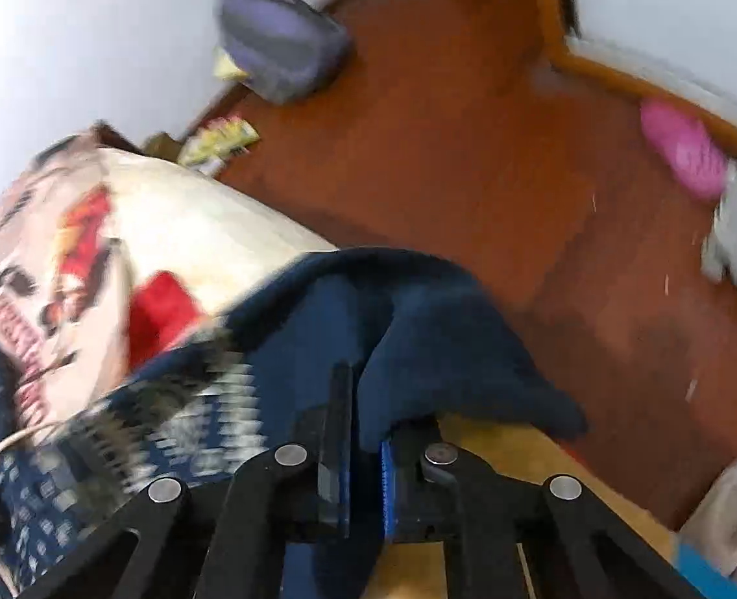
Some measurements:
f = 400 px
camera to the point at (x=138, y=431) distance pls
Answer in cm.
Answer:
approximately 14.3 centimetres
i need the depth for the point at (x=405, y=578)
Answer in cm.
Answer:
approximately 10.6 centimetres
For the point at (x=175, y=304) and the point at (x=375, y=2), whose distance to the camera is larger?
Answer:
the point at (x=375, y=2)
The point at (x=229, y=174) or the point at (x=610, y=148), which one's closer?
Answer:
the point at (x=610, y=148)
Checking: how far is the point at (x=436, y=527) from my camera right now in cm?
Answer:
approximately 6.6 centimetres
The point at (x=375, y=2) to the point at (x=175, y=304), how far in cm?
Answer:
approximately 143.5 centimetres
